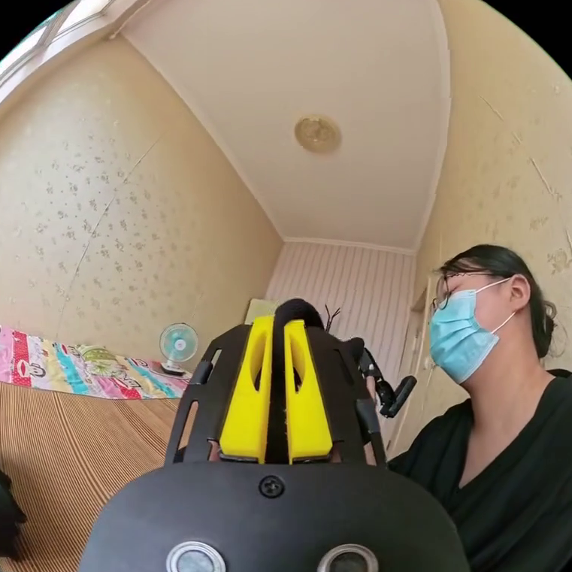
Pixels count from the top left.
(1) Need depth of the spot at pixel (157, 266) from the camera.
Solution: ~2.11 m
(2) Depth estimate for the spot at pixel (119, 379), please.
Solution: ~1.24 m
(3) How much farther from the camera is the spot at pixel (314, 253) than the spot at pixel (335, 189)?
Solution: ~1.15 m
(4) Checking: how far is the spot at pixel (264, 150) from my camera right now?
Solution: ~2.69 m
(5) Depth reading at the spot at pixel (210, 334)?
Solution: ~2.80 m
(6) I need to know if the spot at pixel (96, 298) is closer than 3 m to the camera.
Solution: Yes
